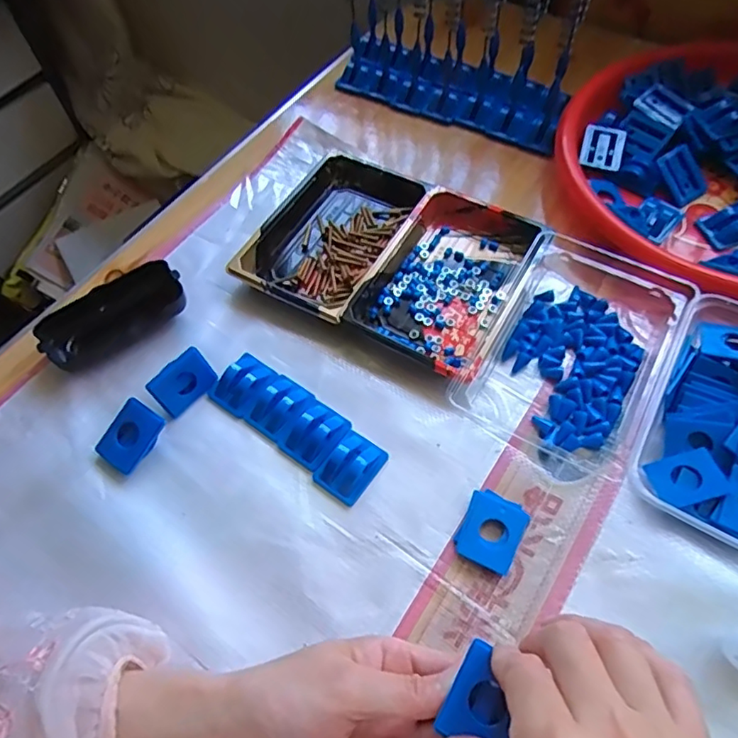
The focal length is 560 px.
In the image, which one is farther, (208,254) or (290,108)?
(290,108)

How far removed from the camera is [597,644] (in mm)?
226

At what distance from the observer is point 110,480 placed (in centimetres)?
37.9

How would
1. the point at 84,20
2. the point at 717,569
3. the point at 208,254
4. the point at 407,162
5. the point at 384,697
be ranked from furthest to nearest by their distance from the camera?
the point at 84,20, the point at 407,162, the point at 208,254, the point at 717,569, the point at 384,697

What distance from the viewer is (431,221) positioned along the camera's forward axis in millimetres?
491

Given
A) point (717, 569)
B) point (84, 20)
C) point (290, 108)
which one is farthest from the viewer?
point (84, 20)

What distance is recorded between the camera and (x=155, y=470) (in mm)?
387

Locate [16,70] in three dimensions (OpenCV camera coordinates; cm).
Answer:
(-62.0, -52.5, 98.5)

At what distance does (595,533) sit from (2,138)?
1204 mm

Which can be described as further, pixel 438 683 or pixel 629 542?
pixel 629 542

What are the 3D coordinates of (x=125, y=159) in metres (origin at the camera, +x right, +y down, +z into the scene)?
(-0.489, -0.422, 1.126)

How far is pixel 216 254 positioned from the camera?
1.596ft

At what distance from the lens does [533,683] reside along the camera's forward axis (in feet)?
0.682

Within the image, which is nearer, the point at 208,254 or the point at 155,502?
the point at 155,502

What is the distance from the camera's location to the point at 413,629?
0.327m

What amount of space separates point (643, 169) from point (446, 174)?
0.835 ft

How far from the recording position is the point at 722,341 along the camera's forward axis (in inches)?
15.08

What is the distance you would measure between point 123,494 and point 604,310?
37.3cm

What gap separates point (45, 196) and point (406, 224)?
966mm

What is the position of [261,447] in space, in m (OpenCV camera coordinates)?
(-0.075, 0.055, 0.392)

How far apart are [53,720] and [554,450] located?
12.26 inches

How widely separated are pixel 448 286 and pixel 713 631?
0.285 meters

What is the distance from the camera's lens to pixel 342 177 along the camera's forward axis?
51.9 centimetres
